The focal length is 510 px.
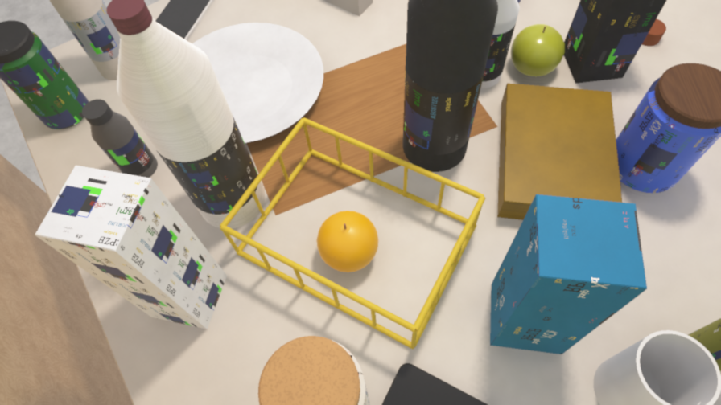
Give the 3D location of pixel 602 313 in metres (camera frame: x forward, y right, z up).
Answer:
(0.426, 0.204, -0.094)

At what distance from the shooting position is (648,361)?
525 millimetres

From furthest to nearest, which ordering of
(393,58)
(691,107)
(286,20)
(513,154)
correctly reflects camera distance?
(286,20), (393,58), (513,154), (691,107)

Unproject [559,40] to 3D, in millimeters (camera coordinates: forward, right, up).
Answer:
(700, 276, 224)

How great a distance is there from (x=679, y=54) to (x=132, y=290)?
2.651 ft

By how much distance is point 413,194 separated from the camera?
0.65 m

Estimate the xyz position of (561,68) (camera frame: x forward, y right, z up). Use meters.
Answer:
(0.754, 0.299, 0.200)

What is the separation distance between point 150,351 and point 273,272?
0.534 feet

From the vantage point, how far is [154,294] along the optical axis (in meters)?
0.49

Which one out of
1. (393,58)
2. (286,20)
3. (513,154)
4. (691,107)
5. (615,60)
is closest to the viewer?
(691,107)

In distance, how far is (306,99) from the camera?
727 mm

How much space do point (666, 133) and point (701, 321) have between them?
0.21 meters

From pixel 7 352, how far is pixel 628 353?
66.5 centimetres

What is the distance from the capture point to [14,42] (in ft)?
2.06

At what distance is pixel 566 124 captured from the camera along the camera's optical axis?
2.140 feet

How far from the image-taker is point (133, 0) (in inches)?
15.95

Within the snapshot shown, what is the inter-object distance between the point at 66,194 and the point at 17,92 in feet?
1.19

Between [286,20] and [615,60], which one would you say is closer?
[615,60]

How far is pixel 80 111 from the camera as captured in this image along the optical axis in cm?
74.0

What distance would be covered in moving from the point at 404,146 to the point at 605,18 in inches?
11.70

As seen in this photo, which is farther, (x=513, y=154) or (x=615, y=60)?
(x=615, y=60)

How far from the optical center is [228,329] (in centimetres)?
58.7

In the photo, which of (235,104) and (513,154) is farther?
(235,104)
